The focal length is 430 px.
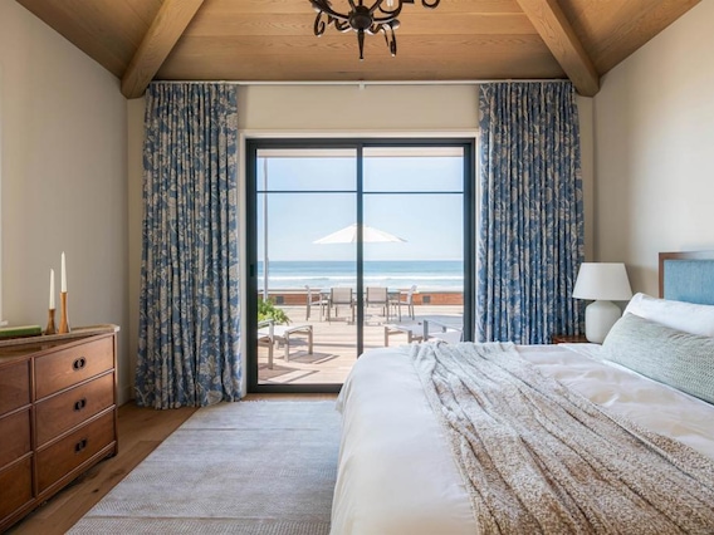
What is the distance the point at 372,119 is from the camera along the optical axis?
3.73 metres

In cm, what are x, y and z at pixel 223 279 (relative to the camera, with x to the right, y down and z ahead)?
(-111, 10, 362)

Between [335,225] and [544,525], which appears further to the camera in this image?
[335,225]

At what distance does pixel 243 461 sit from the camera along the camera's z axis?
2.54 metres

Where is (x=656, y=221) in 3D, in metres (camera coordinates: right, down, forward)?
(2.07, -0.32, 2.98)

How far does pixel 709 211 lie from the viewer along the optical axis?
2.51 meters

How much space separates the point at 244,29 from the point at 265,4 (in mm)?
272

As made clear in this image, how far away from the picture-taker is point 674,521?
0.84 meters

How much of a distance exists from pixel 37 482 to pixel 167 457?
0.69m

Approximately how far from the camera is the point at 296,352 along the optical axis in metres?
4.24

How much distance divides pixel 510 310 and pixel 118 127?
3.60m

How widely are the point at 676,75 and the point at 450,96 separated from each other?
1586 millimetres

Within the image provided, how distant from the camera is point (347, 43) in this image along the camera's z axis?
3.35 metres

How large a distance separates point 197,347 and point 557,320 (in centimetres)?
301

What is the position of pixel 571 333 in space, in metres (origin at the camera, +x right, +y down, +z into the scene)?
(1.78, 0.55, 3.59)

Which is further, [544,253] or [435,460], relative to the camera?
[544,253]

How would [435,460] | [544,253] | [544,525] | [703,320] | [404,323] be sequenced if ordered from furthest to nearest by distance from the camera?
[404,323], [544,253], [703,320], [435,460], [544,525]

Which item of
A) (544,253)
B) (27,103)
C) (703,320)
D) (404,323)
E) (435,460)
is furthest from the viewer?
(404,323)

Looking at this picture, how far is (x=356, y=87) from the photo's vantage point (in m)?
3.72

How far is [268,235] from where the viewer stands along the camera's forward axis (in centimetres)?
405

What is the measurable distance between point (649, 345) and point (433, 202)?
244cm

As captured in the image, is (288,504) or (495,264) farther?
(495,264)

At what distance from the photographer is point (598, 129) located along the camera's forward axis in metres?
3.63
